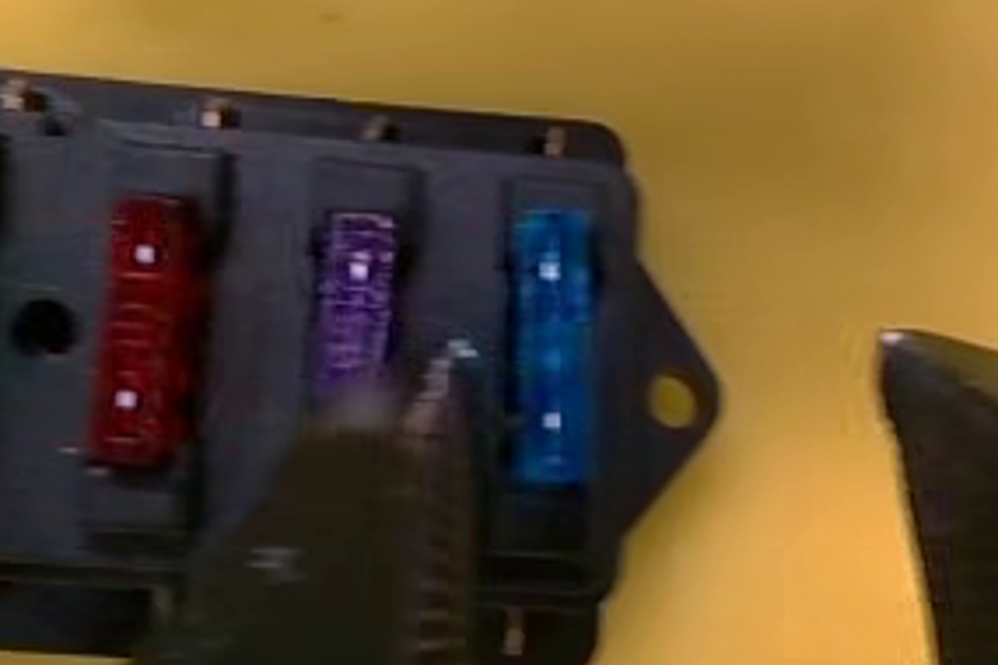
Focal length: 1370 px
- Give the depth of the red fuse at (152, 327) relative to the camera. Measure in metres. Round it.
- 0.11 m
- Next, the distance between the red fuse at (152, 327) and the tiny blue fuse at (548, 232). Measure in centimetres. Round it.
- 3 cm
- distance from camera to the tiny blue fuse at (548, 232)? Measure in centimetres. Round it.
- 11 cm
